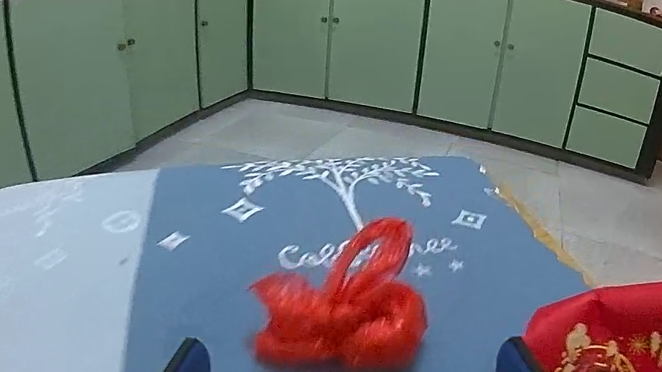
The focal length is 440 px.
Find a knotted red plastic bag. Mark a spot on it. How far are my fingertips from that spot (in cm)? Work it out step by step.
Where the fingertips would meet: pixel (354, 348), depth ≈ 13.1 cm
Knotted red plastic bag: pixel (365, 320), depth ≈ 21.0 cm
Ahead = object depth - fingertip depth = 21.0 - 13.1 = 7.9 cm
Right of the fingertips ≈ 0.5 cm
Down from the fingertips ≈ 0.7 cm
Total distance = sqrt(ahead^2 + right^2 + down^2) = sqrt(7.9^2 + 0.5^2 + 0.7^2) = 7.9 cm
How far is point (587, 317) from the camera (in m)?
0.145
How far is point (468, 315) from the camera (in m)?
0.264
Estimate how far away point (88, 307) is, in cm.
24.1
